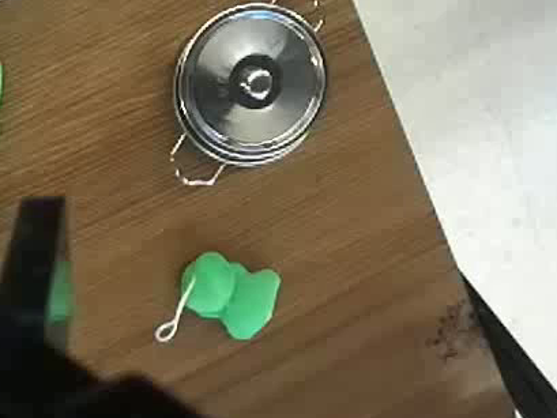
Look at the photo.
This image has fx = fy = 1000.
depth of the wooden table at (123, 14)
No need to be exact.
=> Roughly 63 cm.
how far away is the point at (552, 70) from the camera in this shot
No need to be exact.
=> Close to 144 cm.
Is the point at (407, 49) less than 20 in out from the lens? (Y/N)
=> N.
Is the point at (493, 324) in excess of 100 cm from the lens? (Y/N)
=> N.
